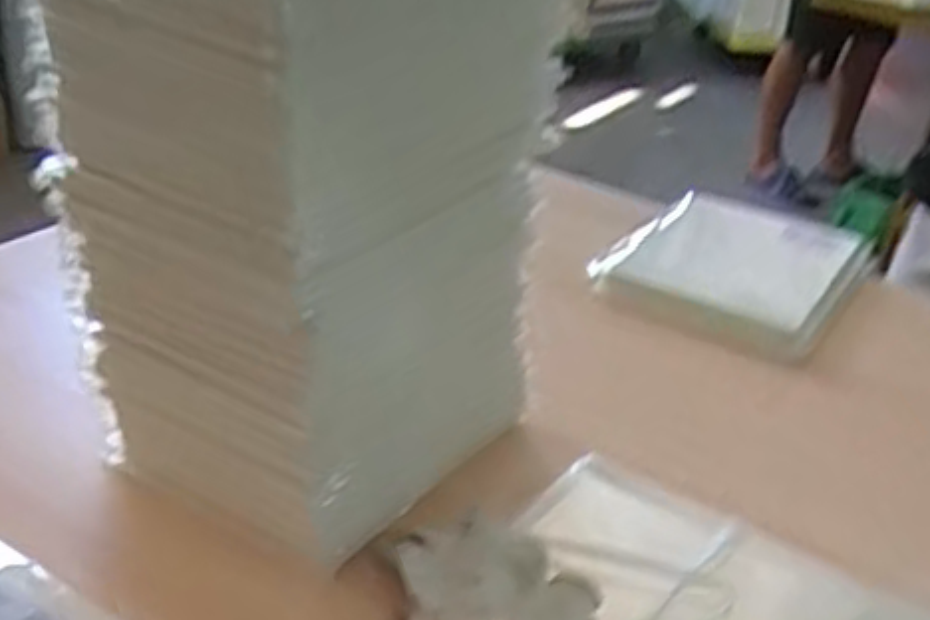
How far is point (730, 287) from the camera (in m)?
1.165
